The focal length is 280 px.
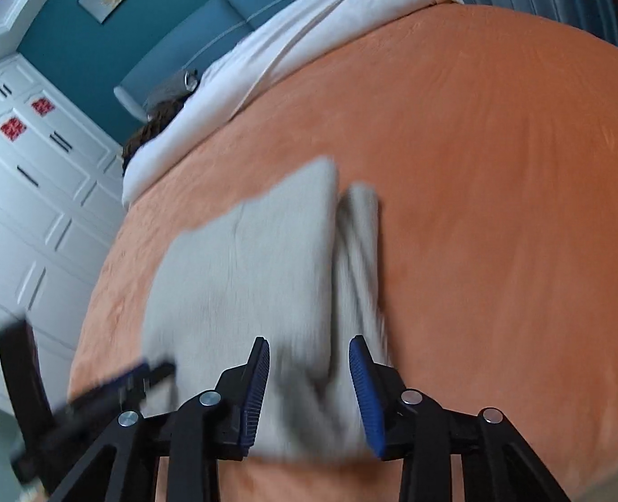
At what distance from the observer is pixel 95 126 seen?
162.2cm

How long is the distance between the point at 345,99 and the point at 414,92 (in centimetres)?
14.0

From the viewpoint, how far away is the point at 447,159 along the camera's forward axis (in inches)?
9.88

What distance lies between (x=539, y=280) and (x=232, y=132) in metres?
0.786

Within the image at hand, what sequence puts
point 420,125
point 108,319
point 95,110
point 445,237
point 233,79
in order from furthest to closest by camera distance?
point 95,110
point 233,79
point 108,319
point 420,125
point 445,237

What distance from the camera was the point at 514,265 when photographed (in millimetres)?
164

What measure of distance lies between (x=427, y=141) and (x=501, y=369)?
24.7 cm

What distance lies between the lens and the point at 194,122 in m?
0.876

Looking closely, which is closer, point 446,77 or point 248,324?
point 248,324

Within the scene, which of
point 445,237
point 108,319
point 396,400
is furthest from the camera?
point 108,319

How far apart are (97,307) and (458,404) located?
0.867m

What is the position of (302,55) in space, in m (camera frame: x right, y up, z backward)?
(-0.019, 0.692, -0.809)

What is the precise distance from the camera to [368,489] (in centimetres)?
12.9

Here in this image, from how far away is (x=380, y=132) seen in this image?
33.6 centimetres

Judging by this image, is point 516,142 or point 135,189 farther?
point 135,189

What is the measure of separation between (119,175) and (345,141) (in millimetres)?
2109

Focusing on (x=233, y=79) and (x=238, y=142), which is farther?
(x=233, y=79)

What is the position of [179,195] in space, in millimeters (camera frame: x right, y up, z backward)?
(-332, 149, -659)

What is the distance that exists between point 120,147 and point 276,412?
2511mm

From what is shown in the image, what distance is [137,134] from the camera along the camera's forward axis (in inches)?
41.88

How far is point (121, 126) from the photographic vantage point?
168.7cm

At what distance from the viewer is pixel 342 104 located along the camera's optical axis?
0.450 metres

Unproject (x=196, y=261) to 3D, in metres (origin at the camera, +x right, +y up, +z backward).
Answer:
(-0.112, -0.009, -0.264)
